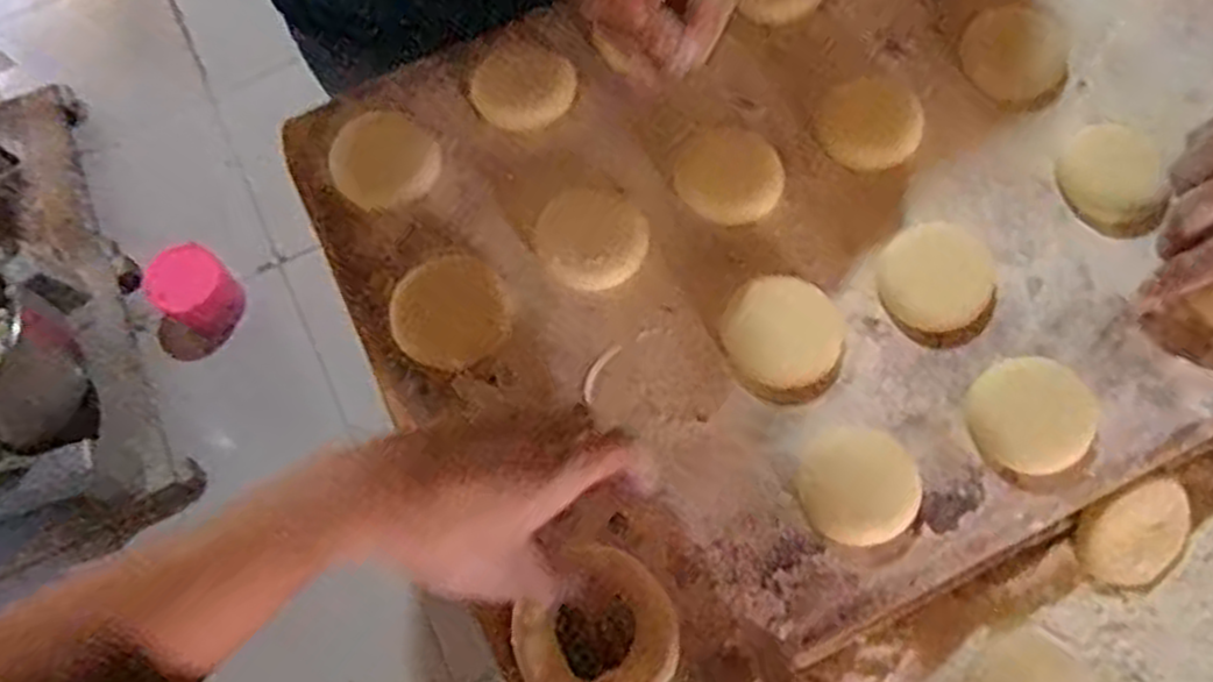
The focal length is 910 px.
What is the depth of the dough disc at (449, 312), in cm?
52.4
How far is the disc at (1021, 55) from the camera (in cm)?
56.6
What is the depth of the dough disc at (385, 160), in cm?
56.3
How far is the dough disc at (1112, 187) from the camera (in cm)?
52.7
